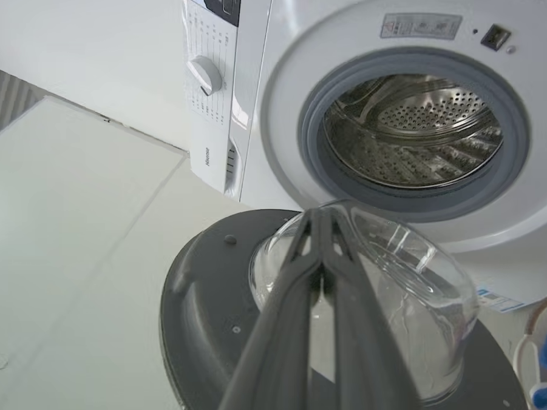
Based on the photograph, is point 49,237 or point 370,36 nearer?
point 370,36

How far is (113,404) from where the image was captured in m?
0.974

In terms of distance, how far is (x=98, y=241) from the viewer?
49.44 inches

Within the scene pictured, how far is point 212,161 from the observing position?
63.8cm

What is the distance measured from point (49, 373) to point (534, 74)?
1383 millimetres

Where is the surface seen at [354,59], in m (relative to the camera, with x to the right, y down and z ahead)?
(0.099, -0.182, 0.359)

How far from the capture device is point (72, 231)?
4.125 feet

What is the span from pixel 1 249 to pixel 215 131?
109.9 centimetres

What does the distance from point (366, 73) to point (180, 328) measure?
362 mm

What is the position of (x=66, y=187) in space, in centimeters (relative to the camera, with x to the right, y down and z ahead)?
(-84.7, -7.2, 134.6)

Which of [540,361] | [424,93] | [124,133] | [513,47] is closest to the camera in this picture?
[513,47]

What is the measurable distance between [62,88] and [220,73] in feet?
4.816

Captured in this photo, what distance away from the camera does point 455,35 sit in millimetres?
292

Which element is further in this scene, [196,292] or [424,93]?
[424,93]

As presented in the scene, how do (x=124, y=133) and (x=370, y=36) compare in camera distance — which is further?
(x=124, y=133)

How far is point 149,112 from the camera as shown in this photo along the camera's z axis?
1417mm

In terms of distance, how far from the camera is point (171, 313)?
1.062ft

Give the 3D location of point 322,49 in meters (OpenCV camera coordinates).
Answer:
(0.060, -0.193, 0.363)

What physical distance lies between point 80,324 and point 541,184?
1326 mm

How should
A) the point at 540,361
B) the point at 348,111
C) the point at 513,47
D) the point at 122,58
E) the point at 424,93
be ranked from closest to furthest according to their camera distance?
the point at 513,47 → the point at 540,361 → the point at 424,93 → the point at 348,111 → the point at 122,58

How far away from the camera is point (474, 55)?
0.300 m

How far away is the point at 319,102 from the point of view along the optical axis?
0.426 m

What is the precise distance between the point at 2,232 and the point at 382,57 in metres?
1.438
